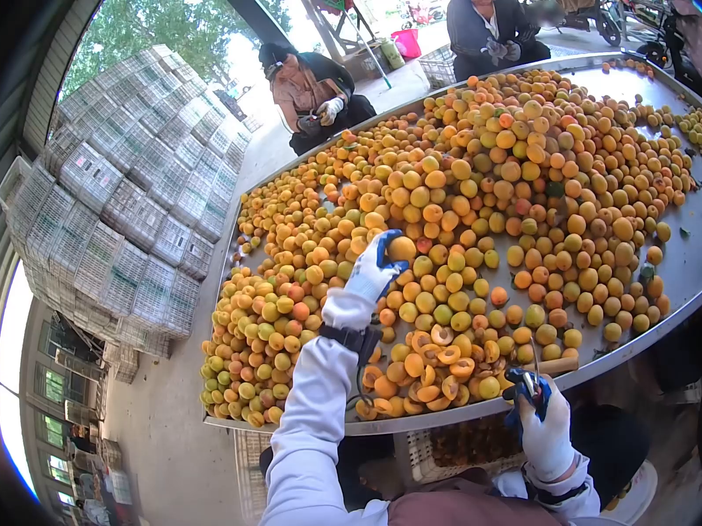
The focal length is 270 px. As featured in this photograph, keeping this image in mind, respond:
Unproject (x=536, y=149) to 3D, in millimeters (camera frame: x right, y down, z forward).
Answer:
(390, -247, 436)

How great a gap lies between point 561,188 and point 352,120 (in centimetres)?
99.5

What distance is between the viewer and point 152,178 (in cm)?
160.0

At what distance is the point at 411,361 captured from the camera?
0.472 metres

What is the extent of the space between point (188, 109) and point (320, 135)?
2.181 metres

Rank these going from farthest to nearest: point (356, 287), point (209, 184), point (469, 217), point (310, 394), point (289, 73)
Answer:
point (209, 184) > point (289, 73) > point (469, 217) > point (356, 287) > point (310, 394)

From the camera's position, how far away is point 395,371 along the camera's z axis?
48.8 cm

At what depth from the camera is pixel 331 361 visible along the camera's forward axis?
36.9 centimetres

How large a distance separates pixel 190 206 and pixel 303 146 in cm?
132.0

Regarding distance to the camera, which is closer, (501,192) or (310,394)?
(310,394)

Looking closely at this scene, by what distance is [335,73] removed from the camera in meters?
1.066

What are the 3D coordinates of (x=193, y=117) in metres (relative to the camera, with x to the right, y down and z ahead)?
(-1.704, -1.511, 2.182)

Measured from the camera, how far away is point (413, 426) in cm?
40.1

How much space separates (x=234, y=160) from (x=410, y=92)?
2051 millimetres

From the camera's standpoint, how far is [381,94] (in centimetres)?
200.6

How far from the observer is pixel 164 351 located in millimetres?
1782

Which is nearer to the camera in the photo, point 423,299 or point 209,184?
point 423,299

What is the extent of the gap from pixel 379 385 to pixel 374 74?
260.5cm

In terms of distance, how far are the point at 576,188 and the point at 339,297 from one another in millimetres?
515

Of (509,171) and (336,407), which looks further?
(509,171)

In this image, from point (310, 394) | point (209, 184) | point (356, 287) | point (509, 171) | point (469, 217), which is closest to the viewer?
point (310, 394)

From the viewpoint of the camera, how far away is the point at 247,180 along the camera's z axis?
7.891 feet

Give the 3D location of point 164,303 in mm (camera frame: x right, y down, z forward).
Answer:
(-1390, 297, 1626)
